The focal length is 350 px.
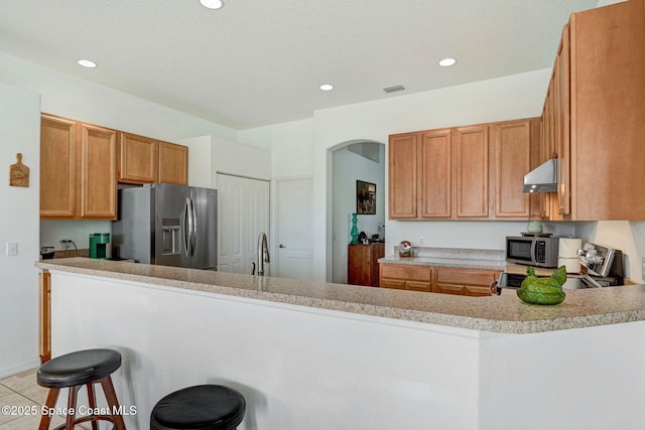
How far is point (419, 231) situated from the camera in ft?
13.9

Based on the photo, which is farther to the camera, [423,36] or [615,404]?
[423,36]

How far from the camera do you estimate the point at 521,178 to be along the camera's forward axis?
11.3ft

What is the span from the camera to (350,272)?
18.9ft

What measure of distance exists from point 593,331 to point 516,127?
2.85m

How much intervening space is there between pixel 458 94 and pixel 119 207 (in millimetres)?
4062

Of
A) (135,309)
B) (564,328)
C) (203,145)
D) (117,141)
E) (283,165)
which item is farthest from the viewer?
(283,165)

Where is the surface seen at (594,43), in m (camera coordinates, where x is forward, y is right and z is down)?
(1.51, 1.18, -0.75)

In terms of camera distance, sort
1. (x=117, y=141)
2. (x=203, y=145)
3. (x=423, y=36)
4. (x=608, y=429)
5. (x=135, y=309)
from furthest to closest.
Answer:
(x=203, y=145)
(x=117, y=141)
(x=423, y=36)
(x=135, y=309)
(x=608, y=429)

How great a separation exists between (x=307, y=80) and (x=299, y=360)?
314cm

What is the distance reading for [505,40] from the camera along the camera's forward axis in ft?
9.71

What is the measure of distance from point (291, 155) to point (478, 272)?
10.6 ft

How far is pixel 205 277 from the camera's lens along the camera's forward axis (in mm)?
1675

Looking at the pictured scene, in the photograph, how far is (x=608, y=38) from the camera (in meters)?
1.49

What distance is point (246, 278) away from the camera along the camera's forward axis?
5.51ft

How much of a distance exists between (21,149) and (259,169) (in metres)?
2.87

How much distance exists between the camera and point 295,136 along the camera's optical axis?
538 centimetres

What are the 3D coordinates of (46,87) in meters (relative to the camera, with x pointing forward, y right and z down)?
(3.50, -2.77, -1.29)

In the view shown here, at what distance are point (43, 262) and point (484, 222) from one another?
3.98m

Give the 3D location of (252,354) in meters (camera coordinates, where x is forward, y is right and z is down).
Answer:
(1.51, -0.30, 0.61)

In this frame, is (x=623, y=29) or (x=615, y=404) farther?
(x=623, y=29)

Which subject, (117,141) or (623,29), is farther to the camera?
(117,141)

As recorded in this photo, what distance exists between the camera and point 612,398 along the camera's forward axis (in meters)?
1.18
